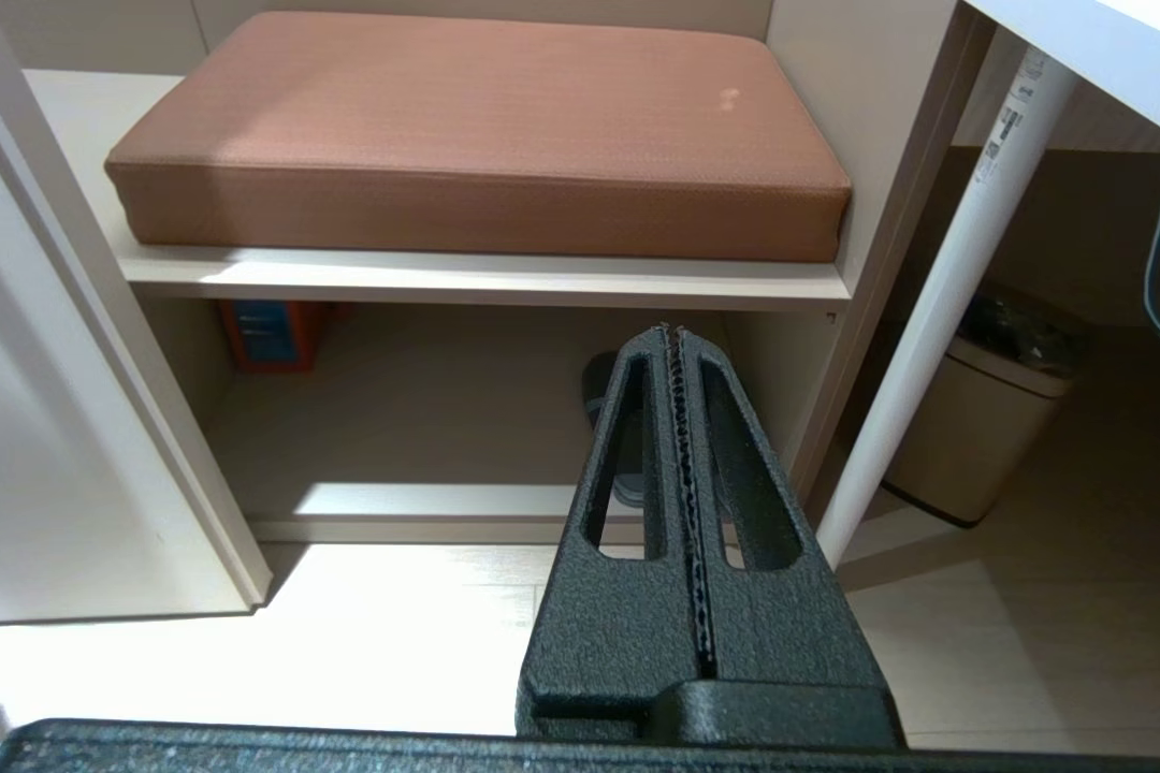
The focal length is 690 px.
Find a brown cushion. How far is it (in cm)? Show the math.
Position in the image: (372, 132)
Edge pixels: (136, 125), (826, 144)
Size in the image = sqrt((826 - 136)**2 + (144 - 125)**2) = 690 px
Actual size ~ 66.0 cm
Distance = focal length * actual size / size in the image = 690 * 66.0 / 690 = 66.0 cm
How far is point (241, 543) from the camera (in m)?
0.787
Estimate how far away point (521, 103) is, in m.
0.725
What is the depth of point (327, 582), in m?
0.875
